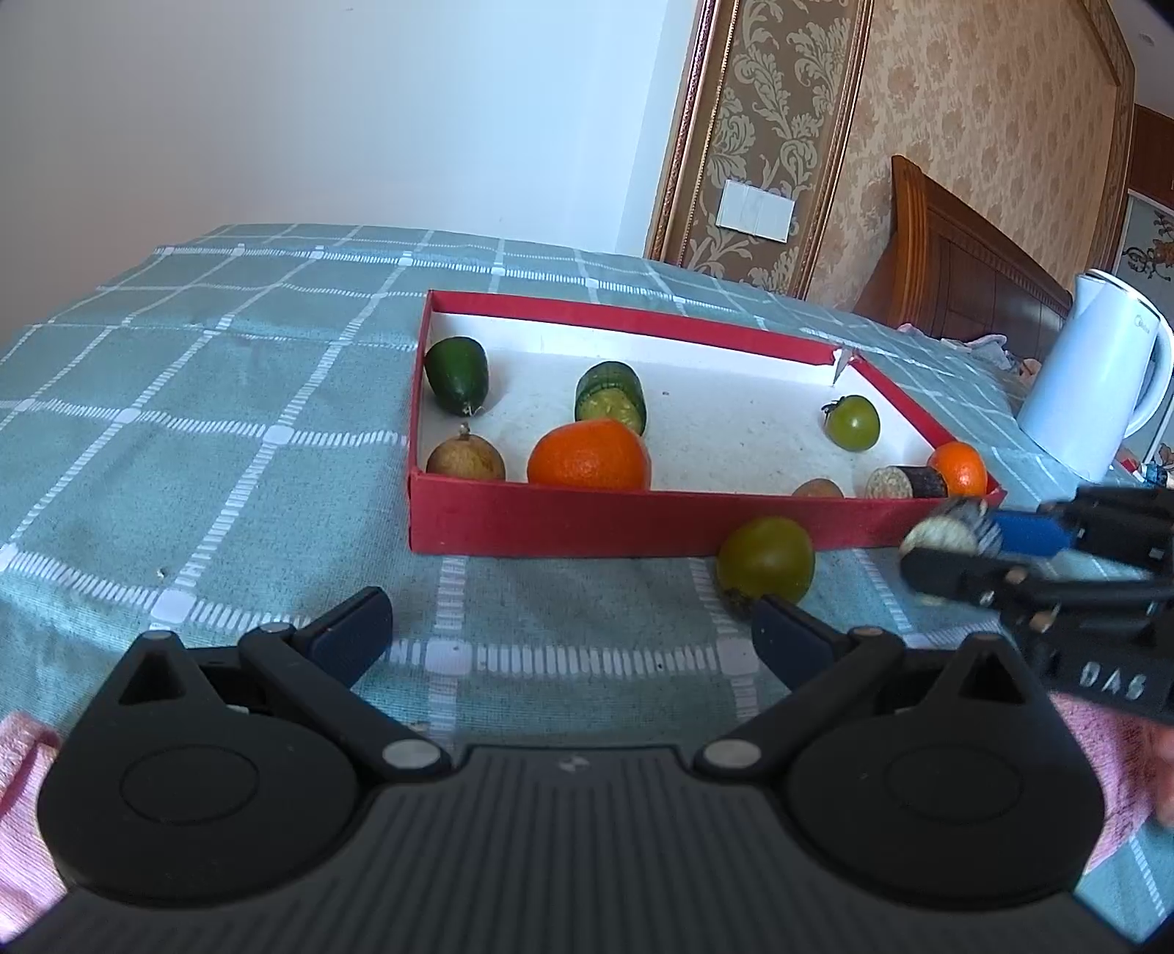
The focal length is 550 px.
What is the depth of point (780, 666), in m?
0.117
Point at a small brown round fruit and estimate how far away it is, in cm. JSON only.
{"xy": [467, 455], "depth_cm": 18.6}
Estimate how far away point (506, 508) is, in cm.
17.2
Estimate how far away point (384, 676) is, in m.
0.137
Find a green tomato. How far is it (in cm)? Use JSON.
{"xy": [853, 422], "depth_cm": 30.0}
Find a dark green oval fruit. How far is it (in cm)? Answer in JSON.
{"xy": [768, 558], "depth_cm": 17.1}
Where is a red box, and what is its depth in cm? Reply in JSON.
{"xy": [739, 428], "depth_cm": 30.5}
